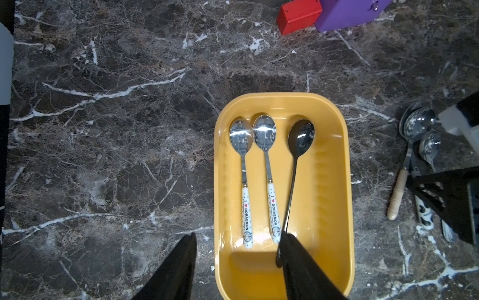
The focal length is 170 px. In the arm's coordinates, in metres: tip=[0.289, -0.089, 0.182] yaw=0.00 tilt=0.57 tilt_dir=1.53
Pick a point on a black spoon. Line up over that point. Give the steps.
Black spoon: at (298, 145)
Spot straight below the gripper: (233, 192)
Gap right in the image ≈ 0.097 m
Gap up in the image ≈ 0.066 m
Image right, in the arm's axes = (cos(yaw), sin(yaw)) = (cos(0.00), sin(0.00)) = (1.000, 0.000)
Image up, in the arm's axes = (-sin(yaw), cos(yaw)) = (0.000, 1.000)
Move = gap right * image right + gap up * image up = 0.097 * (1.000, 0.000) + 0.066 * (0.000, 1.000) = (0.097, 0.066) m
Goal = tip + move = (0.289, -0.089) + (0.097, 0.066) = (0.386, -0.023) m
Distance to move = sqrt(0.097^2 + 0.066^2) = 0.117 m
Lined up already (within 0.02 m)? 0.117 >= 0.02, so no
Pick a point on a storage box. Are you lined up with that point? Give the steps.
Storage box: at (347, 182)
Spot straight below the gripper: (233, 192)
Gap right in the image ≈ 0.137 m
Gap up in the image ≈ 0.019 m
Image right, in the arm's axes = (cos(yaw), sin(yaw)) = (cos(0.00), sin(0.00)) = (1.000, 0.000)
Image up, in the arm's axes = (-sin(yaw), cos(yaw)) = (0.000, 1.000)
Move = gap right * image right + gap up * image up = 0.137 * (1.000, 0.000) + 0.019 * (0.000, 1.000) = (0.137, 0.019) m
Goal = tip + move = (0.289, -0.089) + (0.137, 0.019) = (0.426, -0.070) m
Distance to move = sqrt(0.137^2 + 0.019^2) = 0.138 m
Lined up (within 0.02 m)? 0.138 >= 0.02, so no
